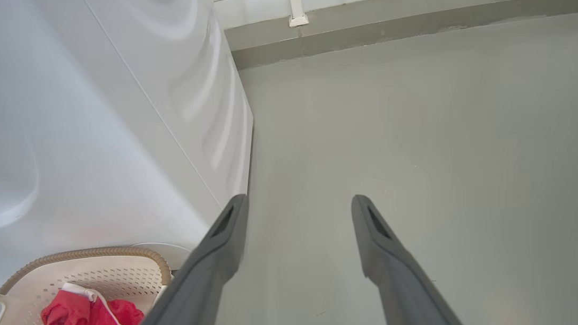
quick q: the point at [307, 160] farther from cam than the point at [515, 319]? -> Yes.
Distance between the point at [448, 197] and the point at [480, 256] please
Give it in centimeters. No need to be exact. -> 13 centimetres.
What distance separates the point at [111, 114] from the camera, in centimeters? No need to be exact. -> 23 centimetres.
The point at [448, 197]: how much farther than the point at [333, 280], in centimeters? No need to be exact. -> 7 centimetres.
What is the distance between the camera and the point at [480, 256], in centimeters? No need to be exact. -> 42 centimetres.
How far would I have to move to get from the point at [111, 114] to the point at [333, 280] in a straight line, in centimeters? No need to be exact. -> 40 centimetres.
